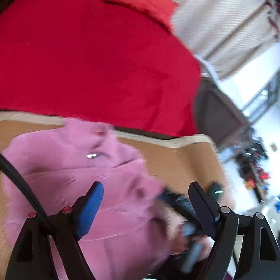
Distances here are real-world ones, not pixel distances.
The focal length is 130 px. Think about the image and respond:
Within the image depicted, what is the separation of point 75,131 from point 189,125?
0.62 m

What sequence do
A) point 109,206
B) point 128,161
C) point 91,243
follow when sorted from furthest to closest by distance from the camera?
1. point 128,161
2. point 109,206
3. point 91,243

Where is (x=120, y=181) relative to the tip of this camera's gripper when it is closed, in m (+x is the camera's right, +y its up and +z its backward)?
(-0.056, -0.064, -0.201)

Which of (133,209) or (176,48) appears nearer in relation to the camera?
(133,209)

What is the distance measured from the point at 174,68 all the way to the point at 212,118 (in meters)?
0.53

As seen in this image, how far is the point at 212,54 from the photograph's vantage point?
28.80 inches

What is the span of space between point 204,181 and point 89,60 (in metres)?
0.74

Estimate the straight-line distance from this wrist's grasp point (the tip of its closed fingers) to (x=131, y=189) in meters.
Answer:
0.22

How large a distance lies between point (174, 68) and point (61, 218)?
2.107 ft

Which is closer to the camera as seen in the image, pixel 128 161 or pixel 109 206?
pixel 109 206

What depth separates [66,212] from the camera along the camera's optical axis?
74mm

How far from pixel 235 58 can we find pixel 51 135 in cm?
131.8

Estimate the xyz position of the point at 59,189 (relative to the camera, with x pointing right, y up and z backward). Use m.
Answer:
(-0.184, -0.108, -0.247)

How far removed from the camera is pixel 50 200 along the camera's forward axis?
0.22 m

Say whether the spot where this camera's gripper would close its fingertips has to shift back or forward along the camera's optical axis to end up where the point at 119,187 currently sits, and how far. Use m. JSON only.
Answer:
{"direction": "forward", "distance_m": 0.192}

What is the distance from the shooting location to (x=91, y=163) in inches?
13.05

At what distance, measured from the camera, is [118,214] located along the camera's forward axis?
0.28m

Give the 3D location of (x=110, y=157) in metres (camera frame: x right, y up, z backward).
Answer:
(-0.081, -0.047, -0.360)

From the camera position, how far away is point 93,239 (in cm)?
20.8

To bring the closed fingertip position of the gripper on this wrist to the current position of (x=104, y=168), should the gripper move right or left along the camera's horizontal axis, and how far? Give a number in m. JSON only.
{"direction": "left", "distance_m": 0.100}

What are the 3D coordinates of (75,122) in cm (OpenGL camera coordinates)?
(-19.1, 5.2, -35.6)

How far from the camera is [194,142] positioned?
0.72 m

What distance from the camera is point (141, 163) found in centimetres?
39.5

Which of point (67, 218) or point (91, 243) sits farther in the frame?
point (91, 243)

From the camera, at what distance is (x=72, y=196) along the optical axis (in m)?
0.25

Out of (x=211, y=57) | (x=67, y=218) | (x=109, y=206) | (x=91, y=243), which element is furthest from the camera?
(x=211, y=57)

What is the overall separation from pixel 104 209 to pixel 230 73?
1.32m
